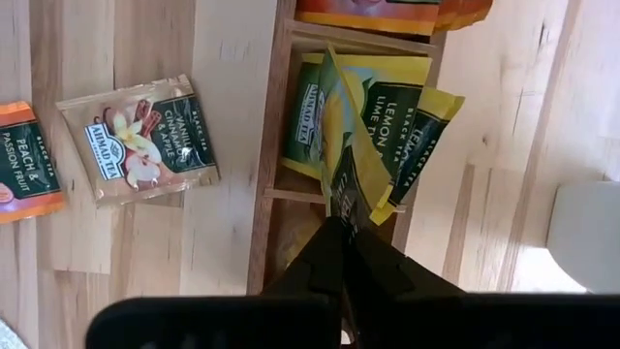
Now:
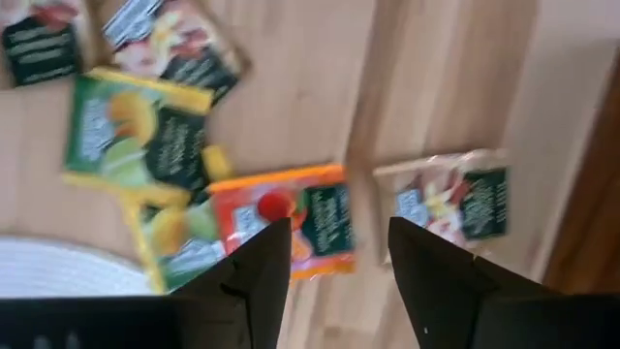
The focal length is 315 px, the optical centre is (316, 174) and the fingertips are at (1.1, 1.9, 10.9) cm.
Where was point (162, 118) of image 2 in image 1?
out of view
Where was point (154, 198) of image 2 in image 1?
out of view
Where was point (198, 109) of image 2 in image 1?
out of view
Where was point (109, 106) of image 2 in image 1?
out of view
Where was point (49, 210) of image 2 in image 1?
out of view
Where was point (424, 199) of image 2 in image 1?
[116, 132]
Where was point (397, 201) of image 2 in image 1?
[88, 134]
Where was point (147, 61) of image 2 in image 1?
out of view
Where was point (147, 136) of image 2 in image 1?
out of view
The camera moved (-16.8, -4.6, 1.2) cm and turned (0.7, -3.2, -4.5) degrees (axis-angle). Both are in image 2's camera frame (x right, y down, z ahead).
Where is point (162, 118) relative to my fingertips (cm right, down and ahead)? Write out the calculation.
In image 1: out of view, so can't triangulate
Depth by eye: about 16.4 cm
Right of the camera = (x - centre x) * depth / focal length = (162 - 316) * 16.4 / 315 = -8.0 cm
Down from the camera = (y - centre y) * depth / focal length = (118 - 174) * 16.4 / 315 = -2.9 cm
Offset = (right, down, depth) - fingertips = (-8.0, -2.9, 16.4) - (1.1, 1.9, 10.9) = (-9.1, -4.8, 5.5) cm
Would the fingertips close on that exact spot? no
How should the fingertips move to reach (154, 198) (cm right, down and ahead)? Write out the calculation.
In image 1: out of view, so can't triangulate
Depth by eye: about 17.2 cm
Right of the camera = (x - centre x) * depth / focal length = (154 - 316) * 17.2 / 315 = -8.8 cm
Down from the camera = (y - centre y) * depth / focal length = (198 - 174) * 17.2 / 315 = 1.3 cm
Offset = (right, down, depth) - fingertips = (-8.8, 1.3, 17.2) - (1.1, 1.9, 10.9) = (-9.9, -0.6, 6.3) cm
Would the fingertips close on that exact spot? no
